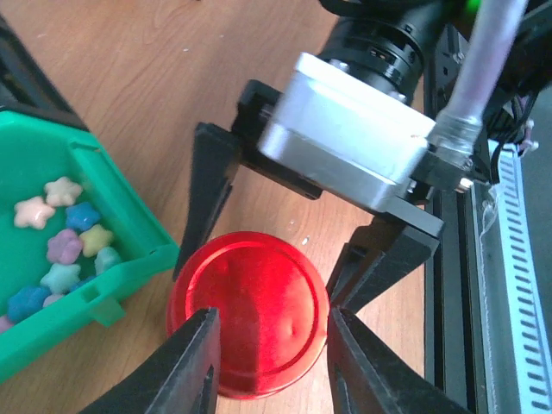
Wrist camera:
Which way is the green plastic bin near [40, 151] from the fingertips, left or right, and how far?

Left by 15.0 cm.

How much space is there between your fingertips and the round red metal lid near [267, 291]?

4.3 cm.

How far is the green plastic bin beyond where the jaws currently end, along the gripper axis?

13.6 cm.

